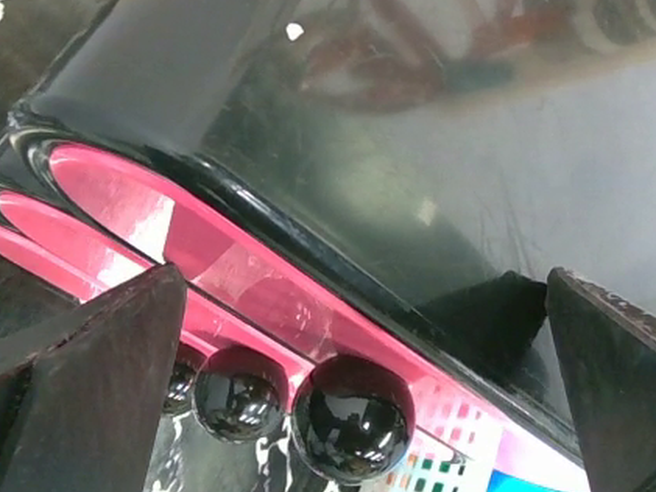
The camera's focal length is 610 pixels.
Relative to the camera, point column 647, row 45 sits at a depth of 0.200 m.
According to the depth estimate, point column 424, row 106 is 0.134 m from the camera.
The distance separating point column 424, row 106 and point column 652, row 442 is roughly 0.080 m.
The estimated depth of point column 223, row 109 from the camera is 0.107 m.
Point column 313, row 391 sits 0.147 m from the camera.
